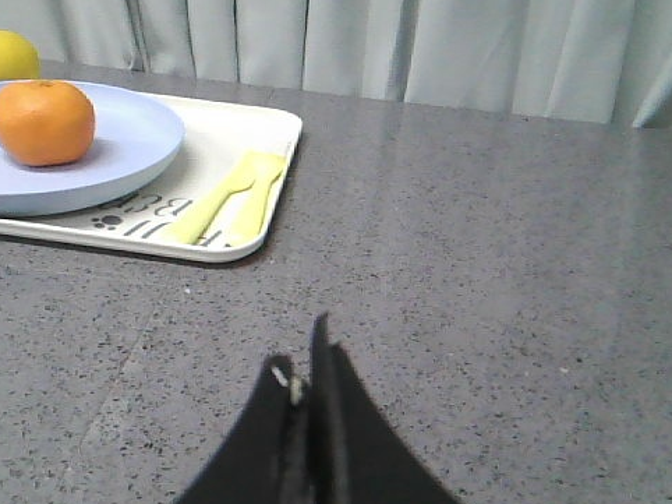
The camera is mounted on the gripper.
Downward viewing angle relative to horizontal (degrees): 31 degrees
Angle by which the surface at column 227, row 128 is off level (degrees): 2 degrees
